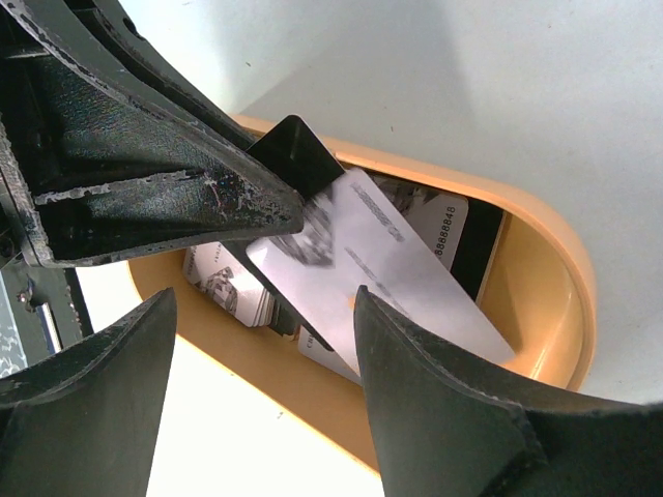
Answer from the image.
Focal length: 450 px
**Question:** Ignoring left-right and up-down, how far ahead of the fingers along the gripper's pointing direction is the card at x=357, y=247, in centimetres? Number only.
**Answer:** 1.5

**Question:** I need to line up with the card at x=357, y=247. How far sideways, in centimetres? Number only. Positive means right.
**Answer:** +3.2

